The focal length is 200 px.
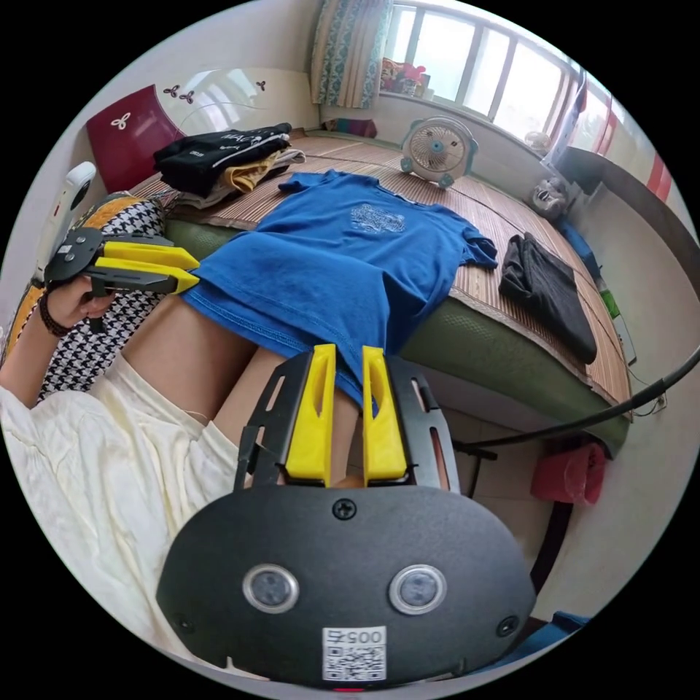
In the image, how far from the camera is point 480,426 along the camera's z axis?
32.17 inches

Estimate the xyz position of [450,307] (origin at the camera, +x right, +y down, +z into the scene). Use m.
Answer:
(0.199, -0.092, 0.376)

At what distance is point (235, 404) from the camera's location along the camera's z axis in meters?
0.206

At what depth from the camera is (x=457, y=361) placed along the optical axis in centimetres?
41.5

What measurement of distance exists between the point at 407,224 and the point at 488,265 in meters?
0.237

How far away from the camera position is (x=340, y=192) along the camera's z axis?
0.504m

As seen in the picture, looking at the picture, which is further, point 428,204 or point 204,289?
point 428,204

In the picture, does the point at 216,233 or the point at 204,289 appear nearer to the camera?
the point at 204,289

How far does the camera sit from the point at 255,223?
0.416 m

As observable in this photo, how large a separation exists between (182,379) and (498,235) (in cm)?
93.3

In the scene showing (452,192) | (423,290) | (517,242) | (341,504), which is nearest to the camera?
(341,504)

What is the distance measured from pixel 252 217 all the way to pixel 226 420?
498mm

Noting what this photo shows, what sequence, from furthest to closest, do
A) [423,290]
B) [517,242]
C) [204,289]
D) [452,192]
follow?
[452,192] > [517,242] > [423,290] > [204,289]

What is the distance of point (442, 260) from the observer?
39.3 cm

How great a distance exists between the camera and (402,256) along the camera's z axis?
1.306 feet

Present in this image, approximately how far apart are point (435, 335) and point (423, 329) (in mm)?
29

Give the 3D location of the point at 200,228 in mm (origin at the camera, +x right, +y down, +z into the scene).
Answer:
(-431, -354, 418)

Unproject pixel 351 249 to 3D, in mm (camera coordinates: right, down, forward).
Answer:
(-2, -205, 374)

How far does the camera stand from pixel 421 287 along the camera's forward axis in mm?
367

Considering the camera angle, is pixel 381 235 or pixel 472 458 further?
pixel 472 458

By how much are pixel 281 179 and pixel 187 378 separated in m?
0.744

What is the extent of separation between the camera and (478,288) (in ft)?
1.304

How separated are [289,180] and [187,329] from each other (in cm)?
61.0
